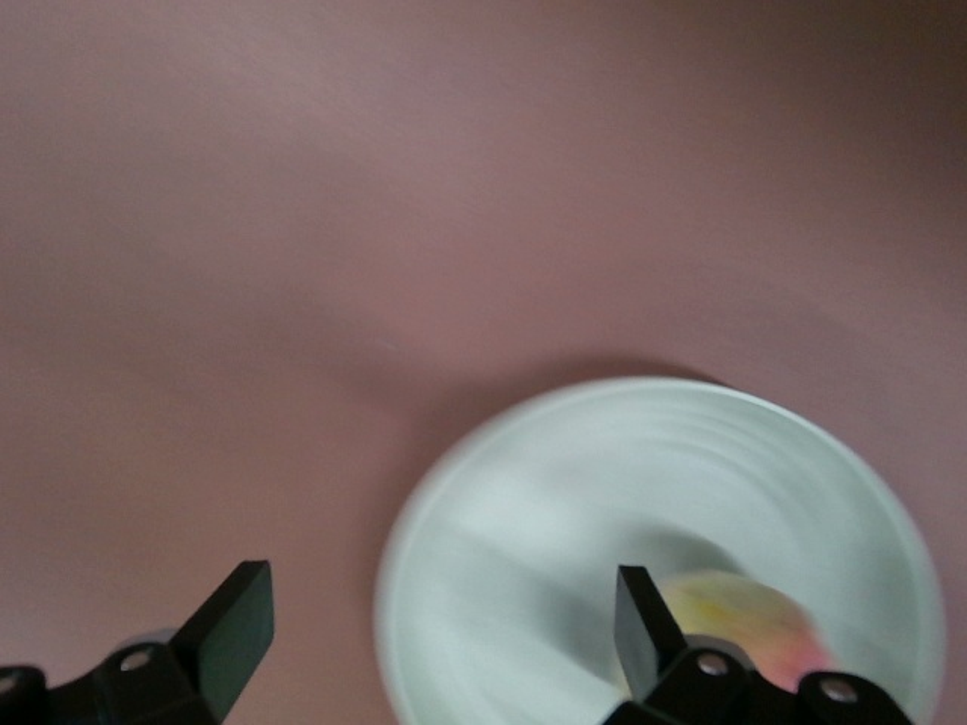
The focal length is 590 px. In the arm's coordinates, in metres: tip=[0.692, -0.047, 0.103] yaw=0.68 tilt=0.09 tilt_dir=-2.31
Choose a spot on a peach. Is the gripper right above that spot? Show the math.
Peach: at (739, 620)
Where the gripper would land: (480, 471)
Gap right in the image ~ 0.101 m
Gap up in the image ~ -0.043 m
Image right, in the arm's axes = (cos(yaw), sin(yaw)) = (cos(0.68), sin(0.68)) = (0.778, 0.629)
Image up, in the arm's axes = (-sin(yaw), cos(yaw)) = (-0.629, 0.778)
Move = gap right * image right + gap up * image up = 0.101 * (0.778, 0.629) + (-0.043) * (-0.629, 0.778) = (0.106, 0.030) m
Target = tip + move = (0.692, -0.047) + (0.106, 0.030) = (0.798, -0.017) m
Length of the move = sqrt(0.106**2 + 0.030**2) = 0.110 m
Lined up (within 0.02 m)? 0.110 >= 0.02, so no
